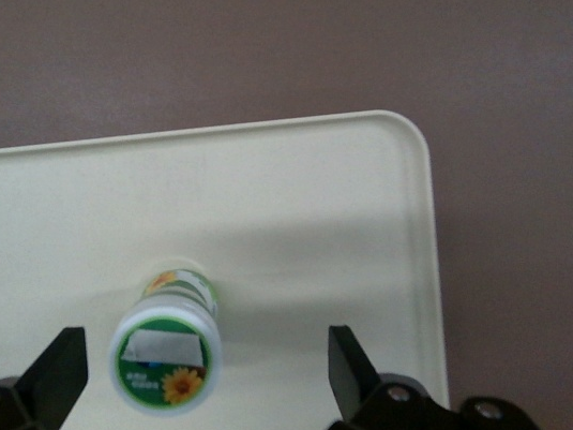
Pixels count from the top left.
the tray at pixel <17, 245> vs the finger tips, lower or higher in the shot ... Higher.
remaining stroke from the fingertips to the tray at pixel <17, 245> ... 0.120 m.
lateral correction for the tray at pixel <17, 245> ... Left.
